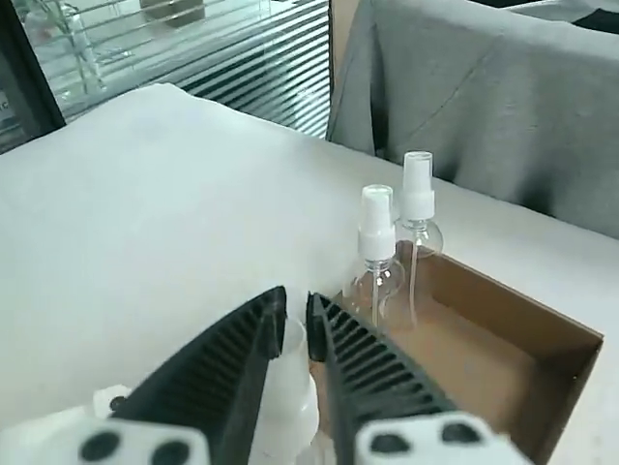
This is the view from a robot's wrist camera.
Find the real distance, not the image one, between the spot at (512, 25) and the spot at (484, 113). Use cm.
8.9 centimetres
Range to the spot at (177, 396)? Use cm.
8.6 centimetres
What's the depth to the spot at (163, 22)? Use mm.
787 millimetres
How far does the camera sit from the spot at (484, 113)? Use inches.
17.3 inches
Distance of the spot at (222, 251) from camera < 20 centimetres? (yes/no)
no
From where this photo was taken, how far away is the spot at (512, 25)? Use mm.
368 millimetres
